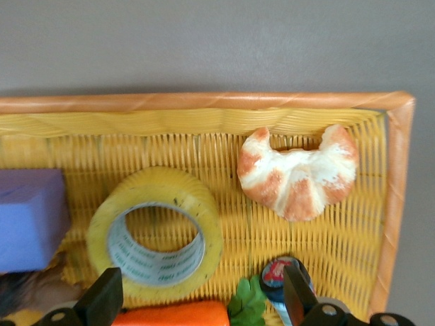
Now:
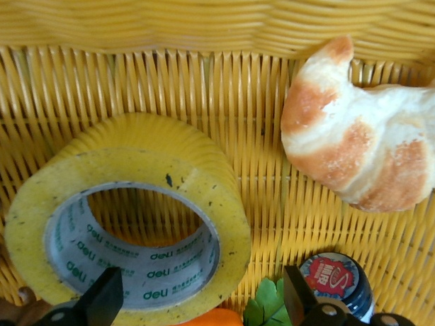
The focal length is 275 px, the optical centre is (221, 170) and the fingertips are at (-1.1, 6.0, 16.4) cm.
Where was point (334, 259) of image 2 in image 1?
[286, 260]
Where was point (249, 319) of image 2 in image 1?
[232, 309]
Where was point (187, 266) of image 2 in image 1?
[186, 260]
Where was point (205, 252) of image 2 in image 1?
[196, 250]
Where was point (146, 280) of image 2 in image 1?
[160, 271]
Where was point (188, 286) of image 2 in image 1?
[186, 271]
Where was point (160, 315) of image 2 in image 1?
[168, 290]
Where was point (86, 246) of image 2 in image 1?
[124, 247]
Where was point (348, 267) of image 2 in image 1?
[295, 265]
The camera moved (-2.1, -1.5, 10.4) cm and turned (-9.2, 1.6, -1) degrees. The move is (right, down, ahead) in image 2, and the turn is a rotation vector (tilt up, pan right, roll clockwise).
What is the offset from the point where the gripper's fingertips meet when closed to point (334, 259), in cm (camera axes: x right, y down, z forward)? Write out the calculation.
In image 1: (286, 260)
Lens distortion: small
With the camera's turn undone = (286, 260) rotated by (9.2, -1.6, 1) degrees = (274, 214)
Parallax in x = 274 − 334 = -60 px
Pixels from centre = 274 − 221 = 53 px
Depth = (focal length × move right − pixels from centre × move ahead) ÷ parallax = (275 × (-2.1) − 53 × 10.4) ÷ (-60) = (-577.5 − 551.2) ÷ (-60) = -1128.7 ÷ (-60) = 18.8 cm
Right of the camera = (x − centre x) × depth ÷ focal length = (334 − 221) × 18.8 ÷ 275 = 7.7 cm
Down from the camera = (y − centre y) × depth ÷ focal length = (259 − 170) × 18.8 ÷ 275 = 6.1 cm
Offset = (right, down, depth) − fingertips = (7.7, 6.1, 18.8) − (-1.1, 6.0, 16.4) = (8.8, 0.1, 2.4) cm
Would closing now pinch that exact spot? no
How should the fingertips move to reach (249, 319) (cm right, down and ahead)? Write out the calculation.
In image 1: (232, 309)
Lens distortion: small
With the camera's turn undone = (232, 309) rotated by (9.2, -1.6, 1) degrees = (222, 257)
Parallax in y = 257 − 319 = -62 px
Pixels from centre = 257 − 170 = 87 px
Depth = (focal length × move down − pixels from centre × move ahead) ÷ parallax = (275 × (-1.5) − 87 × 10.4) ÷ (-62) = (-412.5 − 904.8) ÷ (-62) = -1317.3 ÷ (-62) = 21.2 cm
Right of the camera ≈ 2.2 cm
Down from the camera ≈ 11.6 cm
Offset = (right, down, depth) − fingertips = (2.2, 11.6, 21.2) − (-1.1, 6.0, 16.4) = (3.3, 5.6, 4.8) cm
Would closing now pinch that exact spot? no
